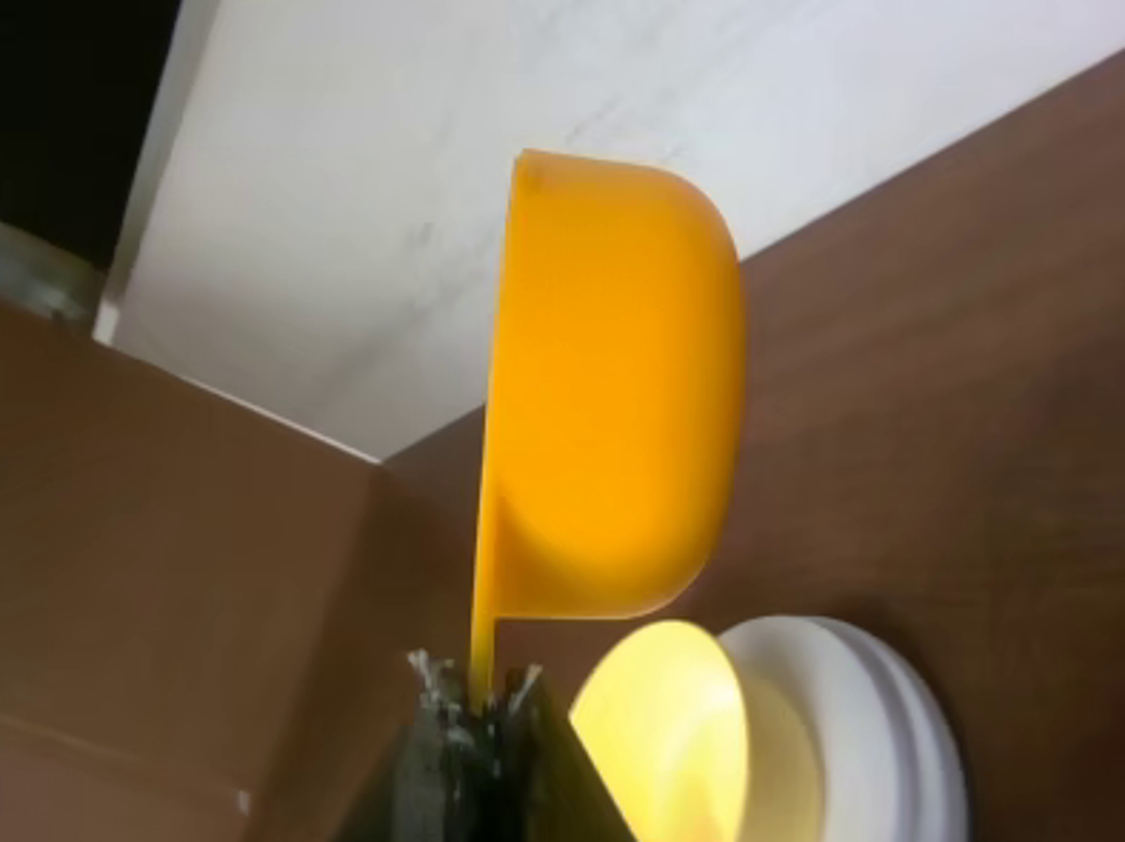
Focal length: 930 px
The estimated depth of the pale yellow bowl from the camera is 15.2 inches.
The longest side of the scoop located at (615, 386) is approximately 2.1 inches.
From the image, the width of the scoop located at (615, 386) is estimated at 1.2 inches.
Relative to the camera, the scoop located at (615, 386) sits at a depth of 4.0 inches.
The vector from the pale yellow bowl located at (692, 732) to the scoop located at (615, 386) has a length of 12.9 inches.
